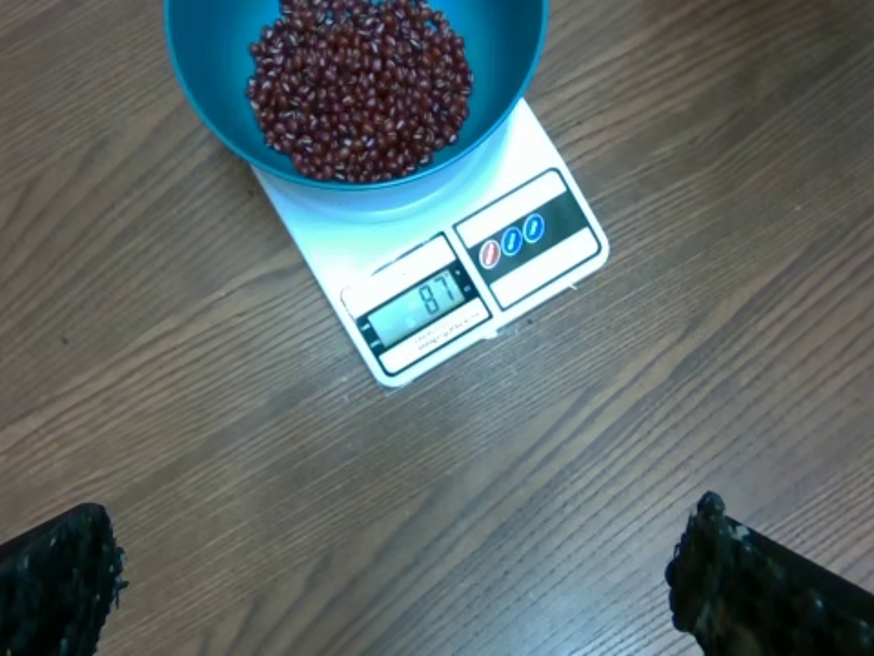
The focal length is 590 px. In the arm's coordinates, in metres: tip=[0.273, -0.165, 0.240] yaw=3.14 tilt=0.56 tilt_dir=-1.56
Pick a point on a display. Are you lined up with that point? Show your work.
Display: pixel (436, 297)
Spot straight below the gripper: (408, 433)
Gap right in the picture ≈ 0.016 m
Gap up in the picture ≈ 0.076 m
Picture right, in the arm's axes = (cos(yaw), sin(yaw)) = (cos(3.14), sin(3.14)) = (-1.000, 0.002)
Picture up, in the arm's axes = (-sin(yaw), cos(yaw)) = (-0.002, -1.000)
Move = gap right * picture right + gap up * picture up = 0.016 * (-1.000, 0.002) + 0.076 * (-0.002, -1.000) = (-0.016, -0.076) m
Goal = tip + move = (0.273, -0.165) + (-0.016, -0.076) = (0.257, -0.241) m
Distance to move = sqrt((-0.016)^2 + (-0.076)^2) = 0.078 m
Lined up (within 0.02 m)? 0.078 >= 0.02, so no
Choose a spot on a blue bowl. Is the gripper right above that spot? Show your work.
Blue bowl: pixel (213, 28)
Spot straight below the gripper: (408, 433)
Gap right in the picture ≈ -0.096 m
Gap up in the picture ≈ 0.200 m
Picture right, in the arm's axes = (cos(yaw), sin(yaw)) = (cos(3.14), sin(3.14)) = (-1.000, 0.002)
Picture up, in the arm's axes = (-sin(yaw), cos(yaw)) = (-0.002, -1.000)
Move = gap right * picture right + gap up * picture up = -0.096 * (-1.000, 0.002) + 0.200 * (-0.002, -1.000) = (0.096, -0.200) m
Goal = tip + move = (0.273, -0.165) + (0.096, -0.200) = (0.369, -0.365) m
Distance to move = sqrt(0.096^2 + (-0.200)^2) = 0.222 m
Lined up (within 0.02 m)? 0.222 >= 0.02, so no
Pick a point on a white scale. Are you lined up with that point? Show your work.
White scale: pixel (439, 254)
Spot straight below the gripper: (408, 433)
Gap right in the picture ≈ 0.018 m
Gap up in the picture ≈ 0.100 m
Picture right, in the arm's axes = (cos(yaw), sin(yaw)) = (cos(3.14), sin(3.14)) = (-1.000, 0.002)
Picture up, in the arm's axes = (-sin(yaw), cos(yaw)) = (-0.002, -1.000)
Move = gap right * picture right + gap up * picture up = 0.018 * (-1.000, 0.002) + 0.100 * (-0.002, -1.000) = (-0.018, -0.100) m
Goal = tip + move = (0.273, -0.165) + (-0.018, -0.100) = (0.255, -0.265) m
Distance to move = sqrt((-0.018)^2 + (-0.100)^2) = 0.102 m
Lined up (within 0.02 m)? 0.102 >= 0.02, so no
